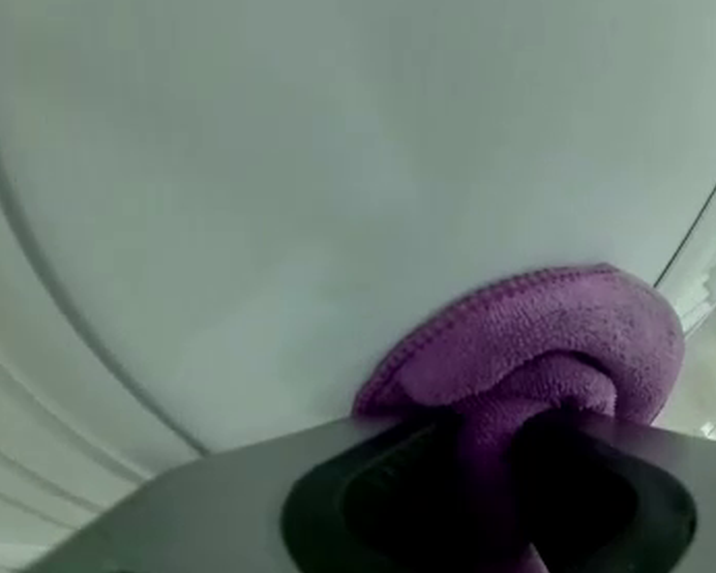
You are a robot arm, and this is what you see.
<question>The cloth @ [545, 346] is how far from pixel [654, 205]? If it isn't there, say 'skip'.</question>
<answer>The distance is about 58 mm.</answer>
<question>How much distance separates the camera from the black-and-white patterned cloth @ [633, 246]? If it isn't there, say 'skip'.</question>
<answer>skip</answer>
